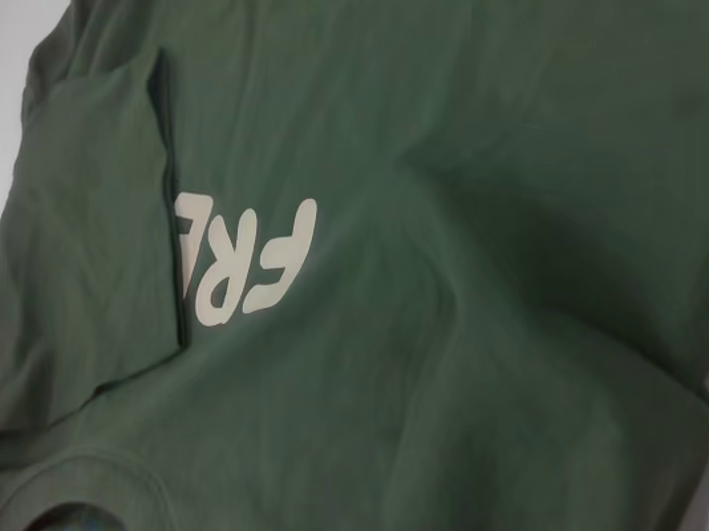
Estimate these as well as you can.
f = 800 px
[request] which one closer to camera, point [595, 59] or point [465, 80]?
[reply] point [595, 59]
[request] which one closer to camera, point [393, 343] or point [214, 303]?
[reply] point [393, 343]
[request] which one closer to camera, point [656, 486] or point [596, 282]?
[reply] point [656, 486]
[request] what depth is point [393, 392] at
[cm] Just the number.
[reply] 25.6
[request] Can you measure point [214, 303] to point [595, 59], in cm? Just the number.
[reply] 18.6
[request] Let me check the distance from point [465, 80] to point [393, 392]. [cm] Just the number.
[reply] 10.9
[request] Please determine how far apart point [656, 486] and point [596, 282] are. [cm] Just the number.
[reply] 5.5
